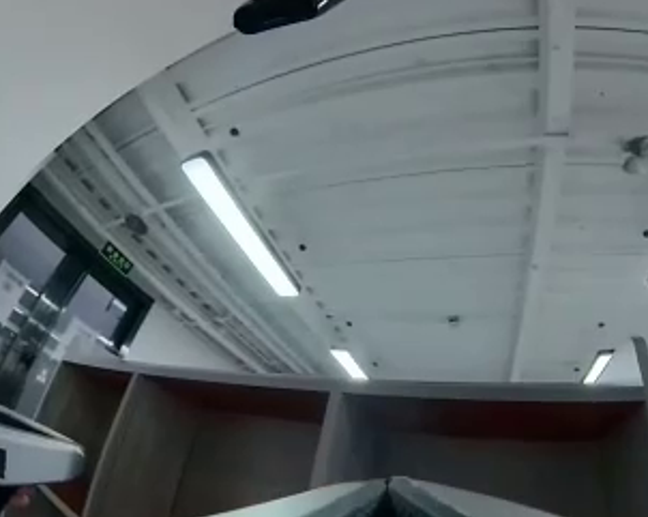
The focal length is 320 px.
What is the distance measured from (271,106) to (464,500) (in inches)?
79.97

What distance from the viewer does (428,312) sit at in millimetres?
2808

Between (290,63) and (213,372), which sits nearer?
(213,372)

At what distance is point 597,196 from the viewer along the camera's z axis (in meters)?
1.503

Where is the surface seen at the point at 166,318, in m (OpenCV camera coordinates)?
(-1.882, 0.652, 3.738)

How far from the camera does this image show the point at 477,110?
1.495m

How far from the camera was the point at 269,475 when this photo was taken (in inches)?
14.35

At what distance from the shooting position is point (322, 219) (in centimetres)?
237.7

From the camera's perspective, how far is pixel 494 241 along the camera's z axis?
2026mm

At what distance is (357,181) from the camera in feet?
6.721

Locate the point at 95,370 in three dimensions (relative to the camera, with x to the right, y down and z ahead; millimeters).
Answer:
(-407, 174, 507)

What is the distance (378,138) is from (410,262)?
39.77 inches

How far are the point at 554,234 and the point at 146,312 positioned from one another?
3964 mm

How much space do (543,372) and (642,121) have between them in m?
2.868

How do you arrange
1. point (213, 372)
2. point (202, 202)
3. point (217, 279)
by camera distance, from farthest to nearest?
point (217, 279), point (202, 202), point (213, 372)

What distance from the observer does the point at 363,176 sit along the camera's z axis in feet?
6.615

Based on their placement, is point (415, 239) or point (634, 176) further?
point (415, 239)

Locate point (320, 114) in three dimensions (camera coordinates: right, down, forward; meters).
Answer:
(-0.035, -0.801, 1.804)

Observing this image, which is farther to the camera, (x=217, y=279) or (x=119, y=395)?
(x=217, y=279)

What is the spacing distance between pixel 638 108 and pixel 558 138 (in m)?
0.528

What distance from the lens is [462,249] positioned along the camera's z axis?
2172 mm

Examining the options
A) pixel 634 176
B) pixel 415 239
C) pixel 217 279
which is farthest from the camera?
pixel 217 279

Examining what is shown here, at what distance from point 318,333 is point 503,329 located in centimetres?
184.3
